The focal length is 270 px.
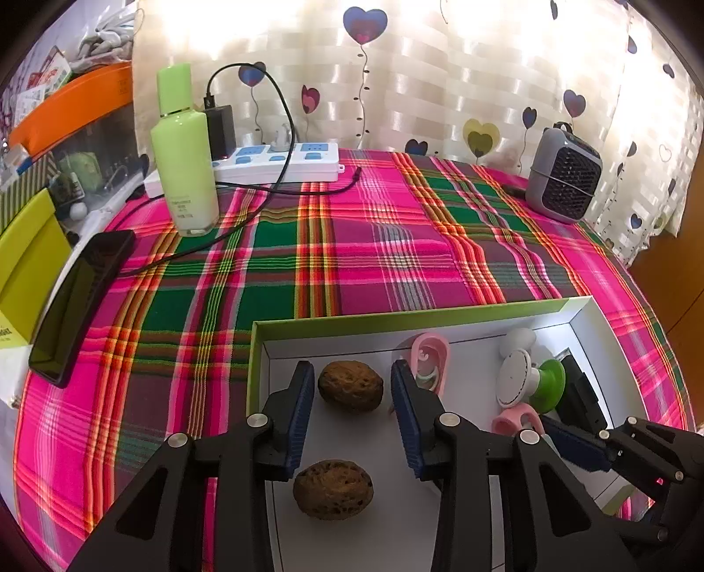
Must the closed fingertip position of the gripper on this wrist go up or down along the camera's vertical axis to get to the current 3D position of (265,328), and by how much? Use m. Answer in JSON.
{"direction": "up", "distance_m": 0.021}

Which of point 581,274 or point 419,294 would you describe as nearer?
point 419,294

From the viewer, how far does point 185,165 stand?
162 mm

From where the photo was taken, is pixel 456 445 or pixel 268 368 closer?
pixel 456 445

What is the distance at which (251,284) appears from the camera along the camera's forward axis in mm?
178

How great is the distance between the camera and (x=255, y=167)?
259 millimetres

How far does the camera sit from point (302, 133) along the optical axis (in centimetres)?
36.5

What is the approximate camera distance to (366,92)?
32.0cm

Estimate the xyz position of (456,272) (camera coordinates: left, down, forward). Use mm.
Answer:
(-83, -22, 203)

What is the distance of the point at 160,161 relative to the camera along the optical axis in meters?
0.15

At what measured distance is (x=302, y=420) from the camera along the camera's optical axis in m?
0.09

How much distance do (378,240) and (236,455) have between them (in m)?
0.19

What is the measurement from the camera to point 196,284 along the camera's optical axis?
0.573ft

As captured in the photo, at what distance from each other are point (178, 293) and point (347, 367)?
138 millimetres

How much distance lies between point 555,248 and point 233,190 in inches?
14.85

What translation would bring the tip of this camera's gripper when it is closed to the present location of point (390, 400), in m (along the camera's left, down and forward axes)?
(-0.021, 0.018, 0.003)

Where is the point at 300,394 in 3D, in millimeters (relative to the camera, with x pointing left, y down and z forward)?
(18, 34, 93)

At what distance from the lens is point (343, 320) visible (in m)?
0.12

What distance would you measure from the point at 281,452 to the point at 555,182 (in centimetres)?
40.2

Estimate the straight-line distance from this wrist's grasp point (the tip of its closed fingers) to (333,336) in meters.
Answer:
0.02

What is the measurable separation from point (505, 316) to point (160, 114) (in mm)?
280

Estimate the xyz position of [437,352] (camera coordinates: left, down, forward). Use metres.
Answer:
(-0.045, 0.028, 0.135)

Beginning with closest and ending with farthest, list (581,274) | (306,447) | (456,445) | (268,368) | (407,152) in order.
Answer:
(456,445) → (306,447) → (268,368) → (581,274) → (407,152)

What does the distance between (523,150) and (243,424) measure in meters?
0.57

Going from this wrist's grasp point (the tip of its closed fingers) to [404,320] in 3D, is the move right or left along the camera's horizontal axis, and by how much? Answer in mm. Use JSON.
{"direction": "right", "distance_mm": 26}

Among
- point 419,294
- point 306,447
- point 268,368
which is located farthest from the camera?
point 419,294

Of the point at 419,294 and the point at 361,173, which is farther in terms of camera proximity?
the point at 361,173
